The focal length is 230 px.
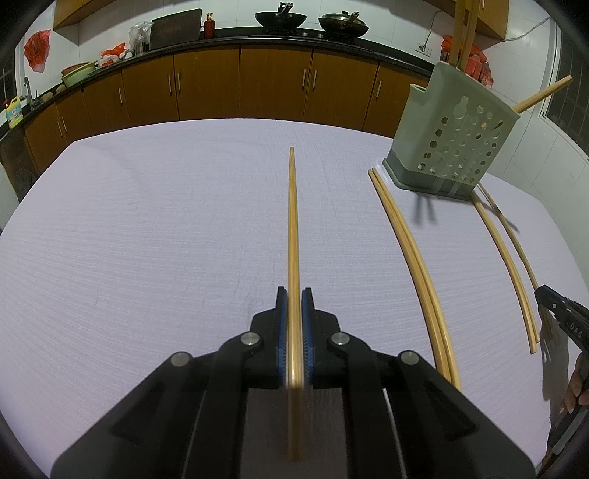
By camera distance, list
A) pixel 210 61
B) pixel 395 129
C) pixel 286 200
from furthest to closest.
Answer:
1. pixel 395 129
2. pixel 210 61
3. pixel 286 200

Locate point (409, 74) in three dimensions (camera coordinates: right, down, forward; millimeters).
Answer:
(713, -1027, 975)

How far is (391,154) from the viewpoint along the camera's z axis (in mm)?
240

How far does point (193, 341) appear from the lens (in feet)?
0.37

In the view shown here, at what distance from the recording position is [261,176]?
0.21 meters

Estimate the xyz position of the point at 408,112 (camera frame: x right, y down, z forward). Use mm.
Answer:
(123, -137, 191)

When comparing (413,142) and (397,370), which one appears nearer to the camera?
(397,370)

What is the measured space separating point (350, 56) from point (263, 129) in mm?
1151

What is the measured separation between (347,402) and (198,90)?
4.802ft

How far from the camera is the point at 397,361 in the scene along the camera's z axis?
0.06 metres

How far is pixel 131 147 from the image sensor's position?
240 mm

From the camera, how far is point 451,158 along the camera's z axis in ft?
0.64

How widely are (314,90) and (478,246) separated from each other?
1.27m

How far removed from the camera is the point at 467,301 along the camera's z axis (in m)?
0.14

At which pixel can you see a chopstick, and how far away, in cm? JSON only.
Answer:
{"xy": [293, 235], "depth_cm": 16.3}

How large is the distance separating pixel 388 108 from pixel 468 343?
148.3 cm

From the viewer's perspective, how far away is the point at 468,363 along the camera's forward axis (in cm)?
11.1

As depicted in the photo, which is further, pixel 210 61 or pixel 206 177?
pixel 210 61
